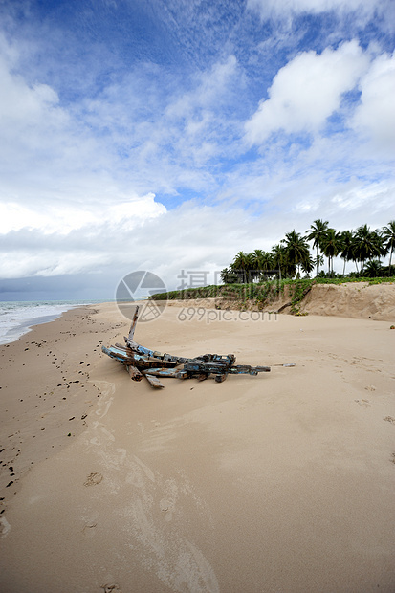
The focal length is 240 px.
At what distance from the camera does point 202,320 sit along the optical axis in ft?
63.2

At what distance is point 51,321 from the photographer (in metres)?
22.8

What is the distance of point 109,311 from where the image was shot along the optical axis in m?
35.7

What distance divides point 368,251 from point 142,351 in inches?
2150

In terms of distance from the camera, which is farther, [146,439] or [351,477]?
[146,439]

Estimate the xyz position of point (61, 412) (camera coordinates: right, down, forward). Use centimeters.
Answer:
(-301, 258, 529)

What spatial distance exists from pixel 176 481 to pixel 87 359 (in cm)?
758

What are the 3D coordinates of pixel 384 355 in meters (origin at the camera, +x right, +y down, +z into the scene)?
(5.35, 1.69, 6.84)

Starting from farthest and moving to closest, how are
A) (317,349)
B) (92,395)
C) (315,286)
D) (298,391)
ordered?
(315,286) → (317,349) → (92,395) → (298,391)

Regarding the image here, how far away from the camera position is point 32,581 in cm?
207

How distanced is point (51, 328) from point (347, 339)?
19.2 m

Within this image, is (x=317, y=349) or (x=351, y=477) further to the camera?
(x=317, y=349)

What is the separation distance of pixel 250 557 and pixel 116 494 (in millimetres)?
1689

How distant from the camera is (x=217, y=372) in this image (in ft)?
18.9

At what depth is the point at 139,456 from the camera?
355 cm

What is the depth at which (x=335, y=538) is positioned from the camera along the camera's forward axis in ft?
6.88

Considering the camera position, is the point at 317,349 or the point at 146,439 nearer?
the point at 146,439

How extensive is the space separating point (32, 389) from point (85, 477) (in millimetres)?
4597

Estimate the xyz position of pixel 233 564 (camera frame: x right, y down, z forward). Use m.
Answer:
(0.31, 2.28, 2.02)

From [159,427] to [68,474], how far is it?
58.5 inches

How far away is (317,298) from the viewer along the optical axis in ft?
66.1

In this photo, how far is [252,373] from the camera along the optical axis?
5.68 m

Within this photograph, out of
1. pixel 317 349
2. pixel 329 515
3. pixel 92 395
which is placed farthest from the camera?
pixel 317 349
